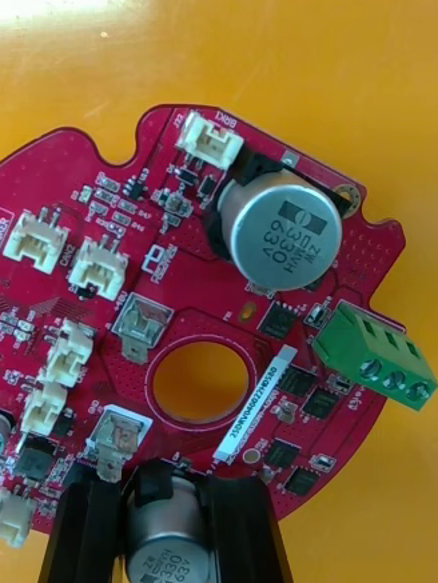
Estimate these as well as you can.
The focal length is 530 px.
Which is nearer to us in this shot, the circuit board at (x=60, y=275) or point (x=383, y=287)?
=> the circuit board at (x=60, y=275)
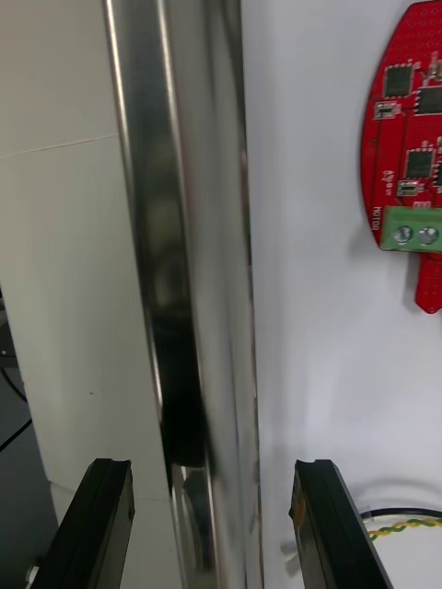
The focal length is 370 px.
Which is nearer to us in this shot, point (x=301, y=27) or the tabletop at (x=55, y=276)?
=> point (x=301, y=27)
